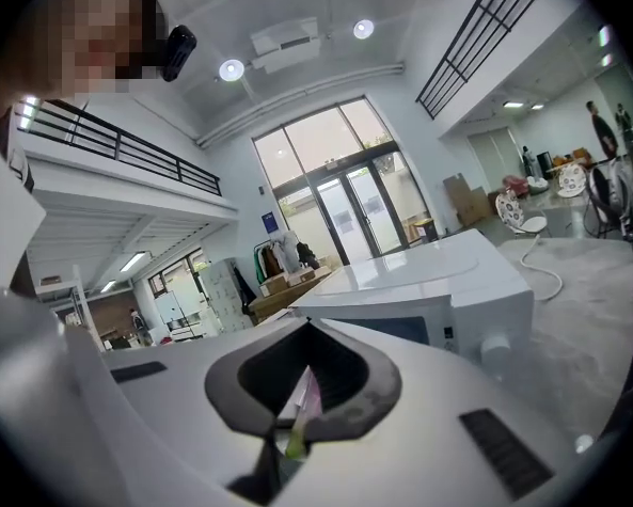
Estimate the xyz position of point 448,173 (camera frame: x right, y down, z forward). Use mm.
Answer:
(3310, -1933, 3086)

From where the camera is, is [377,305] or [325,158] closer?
[377,305]

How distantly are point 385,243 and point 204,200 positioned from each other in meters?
4.051

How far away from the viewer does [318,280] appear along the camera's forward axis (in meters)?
2.378

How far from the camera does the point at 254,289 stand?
11.902 feet

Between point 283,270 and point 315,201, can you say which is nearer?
point 283,270

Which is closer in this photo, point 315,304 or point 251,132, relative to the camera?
point 315,304

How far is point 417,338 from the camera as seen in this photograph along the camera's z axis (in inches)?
8.54

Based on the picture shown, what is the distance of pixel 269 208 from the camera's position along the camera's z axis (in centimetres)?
358.5

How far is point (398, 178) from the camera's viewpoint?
11.652 feet

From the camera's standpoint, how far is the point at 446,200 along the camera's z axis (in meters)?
3.185

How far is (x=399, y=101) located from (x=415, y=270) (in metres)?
5.209

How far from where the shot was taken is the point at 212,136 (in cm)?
311.9

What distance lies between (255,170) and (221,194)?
1.083 meters

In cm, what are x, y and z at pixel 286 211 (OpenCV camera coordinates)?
(-71.8, -99.8, 375.5)

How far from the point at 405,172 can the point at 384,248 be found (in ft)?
6.626

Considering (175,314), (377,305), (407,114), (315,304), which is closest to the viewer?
(377,305)

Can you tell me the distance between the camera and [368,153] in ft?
11.526

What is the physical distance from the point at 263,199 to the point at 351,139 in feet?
8.868

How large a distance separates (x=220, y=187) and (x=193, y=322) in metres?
3.999

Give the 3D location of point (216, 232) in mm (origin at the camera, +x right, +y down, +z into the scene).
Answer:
(-2545, -517, 3679)

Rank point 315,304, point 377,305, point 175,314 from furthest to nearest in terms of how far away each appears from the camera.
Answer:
1. point 175,314
2. point 315,304
3. point 377,305

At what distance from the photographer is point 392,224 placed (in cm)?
367.6
